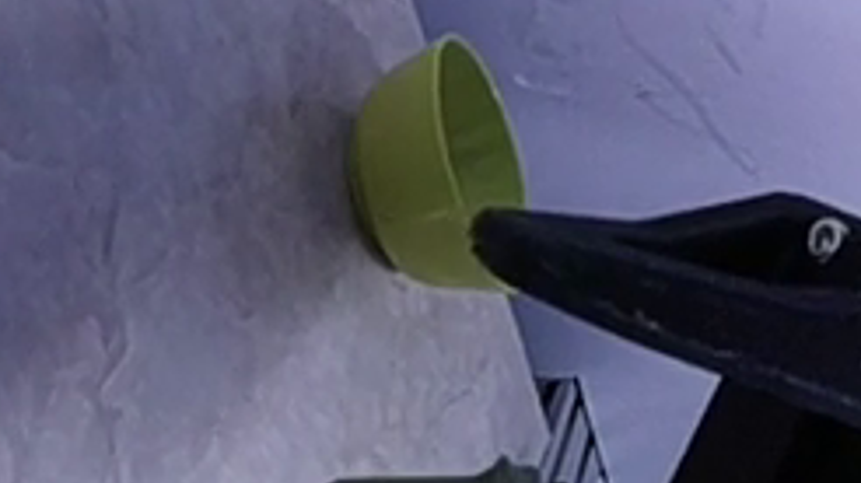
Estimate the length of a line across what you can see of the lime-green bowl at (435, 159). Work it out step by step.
Actual span: about 10.0 cm
Opposite edges: (437, 43), (437, 285)
Span in the image = 285 - 43 = 242 px
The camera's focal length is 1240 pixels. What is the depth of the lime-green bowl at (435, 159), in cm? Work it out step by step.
Depth = focal length * actual span / span in the image = 1240 * 10.0 / 242 = 51.2 cm
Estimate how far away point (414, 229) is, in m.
0.498
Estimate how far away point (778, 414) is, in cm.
17.9
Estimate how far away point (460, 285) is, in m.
0.516
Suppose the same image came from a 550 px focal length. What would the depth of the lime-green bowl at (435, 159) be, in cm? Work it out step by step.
Depth = focal length * actual span / span in the image = 550 * 10.0 / 242 = 22.7 cm
